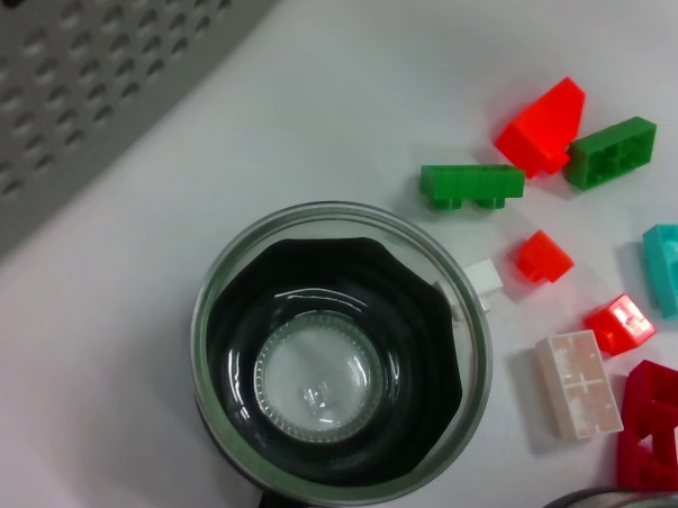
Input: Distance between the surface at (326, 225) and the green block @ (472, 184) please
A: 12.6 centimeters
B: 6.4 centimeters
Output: B
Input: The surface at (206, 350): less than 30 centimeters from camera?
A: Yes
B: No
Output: A
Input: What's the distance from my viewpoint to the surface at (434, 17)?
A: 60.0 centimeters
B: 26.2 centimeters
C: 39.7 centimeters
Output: B
